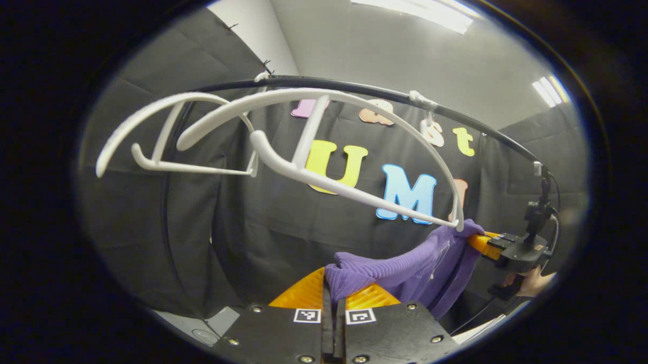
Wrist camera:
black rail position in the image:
468,123
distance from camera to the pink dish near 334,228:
No pink dish in view
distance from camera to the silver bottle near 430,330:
Silver bottle not visible
